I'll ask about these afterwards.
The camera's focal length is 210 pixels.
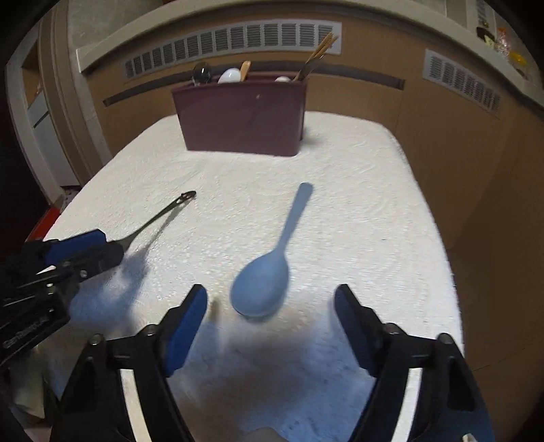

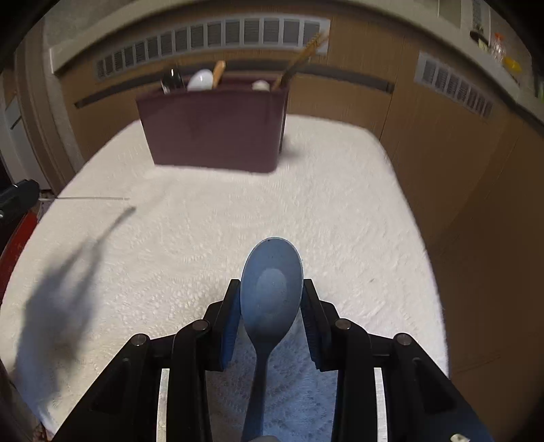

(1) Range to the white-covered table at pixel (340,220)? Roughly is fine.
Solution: 20 centimeters or so.
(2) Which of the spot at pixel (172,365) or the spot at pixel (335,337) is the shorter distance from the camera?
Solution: The spot at pixel (172,365) is closer.
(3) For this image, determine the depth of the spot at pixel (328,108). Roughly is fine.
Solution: 38 centimeters or so.
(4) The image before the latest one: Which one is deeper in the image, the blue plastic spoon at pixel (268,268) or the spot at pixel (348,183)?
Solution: The more distant is the spot at pixel (348,183).
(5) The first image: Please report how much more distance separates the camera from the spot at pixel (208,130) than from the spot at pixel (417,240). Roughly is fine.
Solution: The spot at pixel (208,130) is farther by 9 centimeters.
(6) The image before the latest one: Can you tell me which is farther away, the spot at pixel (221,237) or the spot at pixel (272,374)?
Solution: Looks like the spot at pixel (221,237).
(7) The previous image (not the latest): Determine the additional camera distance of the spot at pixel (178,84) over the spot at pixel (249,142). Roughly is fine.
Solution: It's 14 centimeters farther away.
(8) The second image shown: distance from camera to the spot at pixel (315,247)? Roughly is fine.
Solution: Its depth is about 18 centimeters.
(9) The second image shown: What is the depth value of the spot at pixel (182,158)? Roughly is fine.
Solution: It's about 24 centimeters away.
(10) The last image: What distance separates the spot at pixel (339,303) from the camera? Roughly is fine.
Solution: It's about 15 centimeters away.
